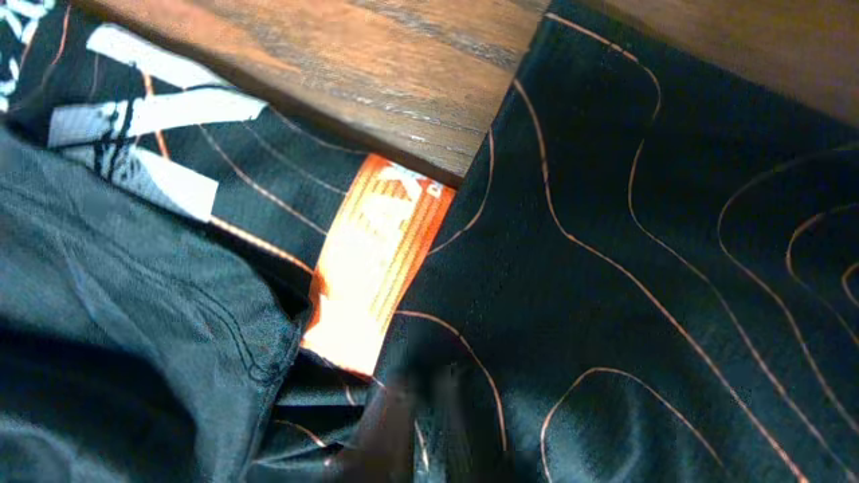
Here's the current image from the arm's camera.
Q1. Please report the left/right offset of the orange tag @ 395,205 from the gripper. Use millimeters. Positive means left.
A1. +8

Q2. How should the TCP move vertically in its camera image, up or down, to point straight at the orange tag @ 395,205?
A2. up

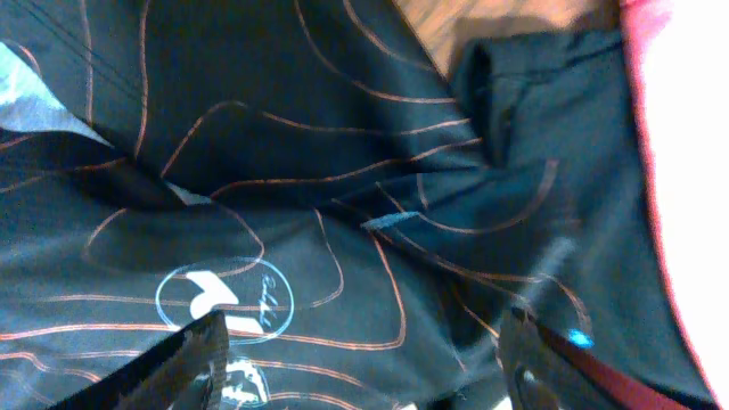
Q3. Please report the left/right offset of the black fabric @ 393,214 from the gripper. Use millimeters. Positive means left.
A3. -12

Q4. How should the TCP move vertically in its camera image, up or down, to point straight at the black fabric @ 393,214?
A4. up

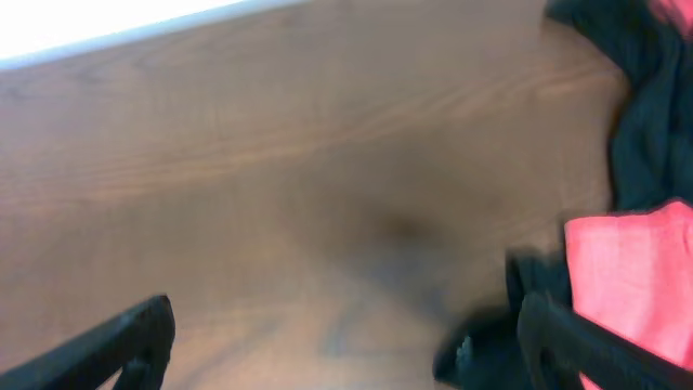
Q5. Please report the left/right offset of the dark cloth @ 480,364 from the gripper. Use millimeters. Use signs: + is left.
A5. -111

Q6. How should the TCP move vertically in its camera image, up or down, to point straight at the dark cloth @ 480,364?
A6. down

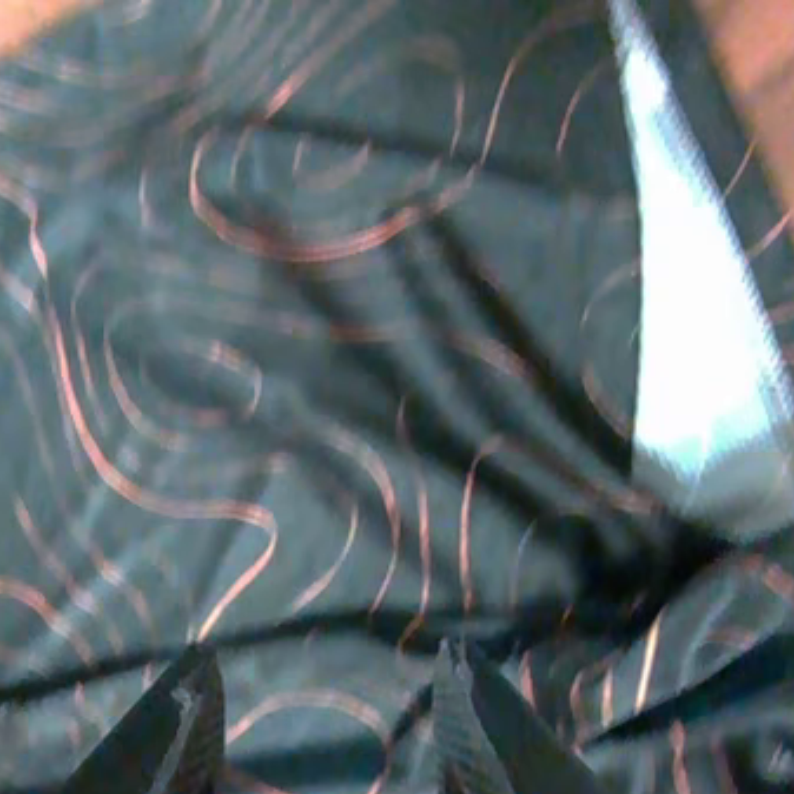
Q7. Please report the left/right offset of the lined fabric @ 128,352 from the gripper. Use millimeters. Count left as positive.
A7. +65

